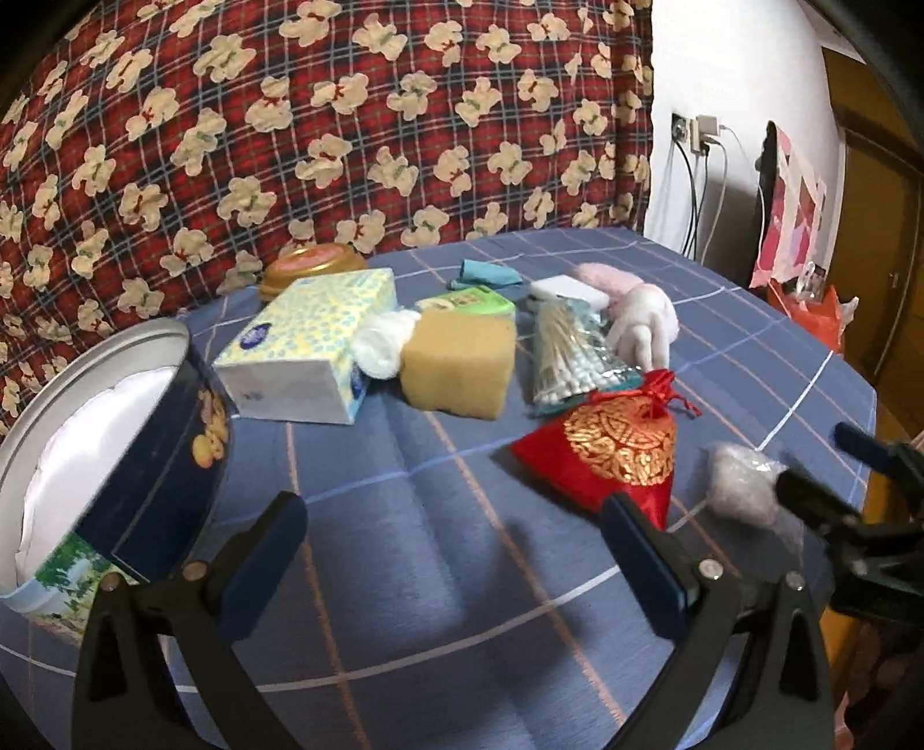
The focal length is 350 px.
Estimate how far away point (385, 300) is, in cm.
26.0
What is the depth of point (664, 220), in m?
0.650
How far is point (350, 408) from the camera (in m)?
0.205
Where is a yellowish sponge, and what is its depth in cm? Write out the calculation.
Position in the image: (457, 360)
Opposite edges: (402, 358), (513, 369)
Span in pixels = sqrt((513 - 402)^2 + (369 - 358)^2) = 112 px
Real span ≈ 6.4 cm
Distance = focal length * real span / span in pixels = 350 * 6.4 / 112 = 20.0 cm
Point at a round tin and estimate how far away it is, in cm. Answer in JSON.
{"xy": [181, 449], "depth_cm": 14.0}
